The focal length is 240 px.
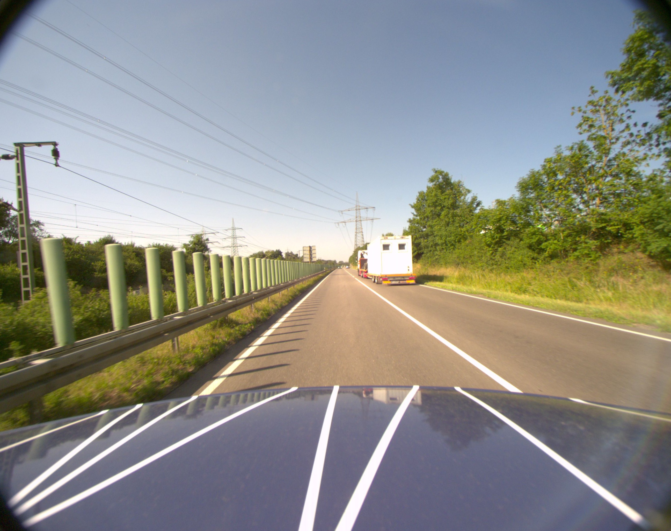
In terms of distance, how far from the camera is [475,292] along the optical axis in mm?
12554

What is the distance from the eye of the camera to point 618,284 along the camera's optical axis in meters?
8.72

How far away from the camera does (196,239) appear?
5629 centimetres

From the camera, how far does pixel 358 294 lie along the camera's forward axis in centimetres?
1322

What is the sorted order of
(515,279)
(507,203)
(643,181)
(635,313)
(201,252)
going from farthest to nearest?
(201,252) > (507,203) > (515,279) > (643,181) > (635,313)

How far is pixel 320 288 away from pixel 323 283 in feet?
17.3

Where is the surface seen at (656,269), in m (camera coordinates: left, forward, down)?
(-11.45, 8.44, 0.03)

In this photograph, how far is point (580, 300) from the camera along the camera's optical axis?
8.51 m

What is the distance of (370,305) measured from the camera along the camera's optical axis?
9.73m

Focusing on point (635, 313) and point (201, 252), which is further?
point (201, 252)

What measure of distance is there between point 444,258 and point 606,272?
549 inches

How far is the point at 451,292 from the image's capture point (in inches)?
512

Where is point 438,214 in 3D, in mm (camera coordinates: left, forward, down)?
(-12346, 28624, -6467)

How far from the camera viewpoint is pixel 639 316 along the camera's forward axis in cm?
661

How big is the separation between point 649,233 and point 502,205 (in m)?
7.44

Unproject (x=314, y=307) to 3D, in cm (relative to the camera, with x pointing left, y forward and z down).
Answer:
(93, 966, 163)

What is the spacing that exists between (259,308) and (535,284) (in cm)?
1299

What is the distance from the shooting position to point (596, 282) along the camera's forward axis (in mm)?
9313

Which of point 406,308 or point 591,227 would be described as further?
point 591,227

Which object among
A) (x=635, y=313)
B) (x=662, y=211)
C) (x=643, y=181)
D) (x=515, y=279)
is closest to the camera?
(x=635, y=313)

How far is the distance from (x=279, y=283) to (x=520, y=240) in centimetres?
1451

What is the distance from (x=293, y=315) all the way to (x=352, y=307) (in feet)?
8.05

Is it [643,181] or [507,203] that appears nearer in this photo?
[643,181]
